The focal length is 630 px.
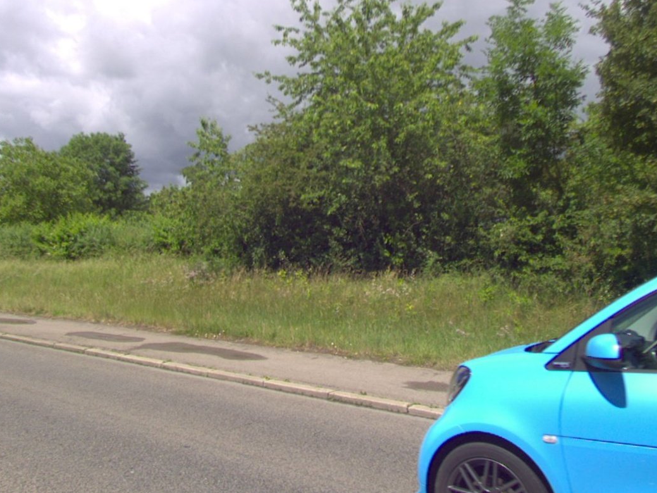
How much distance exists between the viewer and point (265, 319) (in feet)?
38.7

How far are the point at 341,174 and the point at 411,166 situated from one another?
1.75 meters

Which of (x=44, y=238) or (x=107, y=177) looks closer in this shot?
(x=44, y=238)

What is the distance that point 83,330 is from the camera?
12964mm

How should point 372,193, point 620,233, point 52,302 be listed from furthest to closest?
point 52,302, point 372,193, point 620,233

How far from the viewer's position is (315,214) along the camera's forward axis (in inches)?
642

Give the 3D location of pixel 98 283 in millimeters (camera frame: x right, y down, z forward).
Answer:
(-7247, 1126, 19509)

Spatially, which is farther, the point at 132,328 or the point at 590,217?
the point at 132,328

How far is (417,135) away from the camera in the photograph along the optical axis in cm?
1453

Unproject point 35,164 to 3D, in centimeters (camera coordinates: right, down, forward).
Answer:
(-1831, -494, 3823)

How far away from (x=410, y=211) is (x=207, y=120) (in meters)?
7.26

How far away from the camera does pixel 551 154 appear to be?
12.6 meters

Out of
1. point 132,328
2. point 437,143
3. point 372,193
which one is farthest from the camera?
point 372,193

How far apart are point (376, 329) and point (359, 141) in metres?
4.84

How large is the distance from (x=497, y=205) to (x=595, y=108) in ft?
9.74

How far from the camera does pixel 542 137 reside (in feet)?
40.1

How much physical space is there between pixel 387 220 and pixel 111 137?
60108mm

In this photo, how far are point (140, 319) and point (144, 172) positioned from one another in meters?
62.9

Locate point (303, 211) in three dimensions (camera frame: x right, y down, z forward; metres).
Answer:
(-0.64, -0.90, 16.34)

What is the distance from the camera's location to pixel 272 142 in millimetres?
18580

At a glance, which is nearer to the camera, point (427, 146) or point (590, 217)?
point (590, 217)

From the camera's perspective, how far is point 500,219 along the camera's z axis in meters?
13.3

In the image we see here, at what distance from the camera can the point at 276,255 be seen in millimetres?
17653
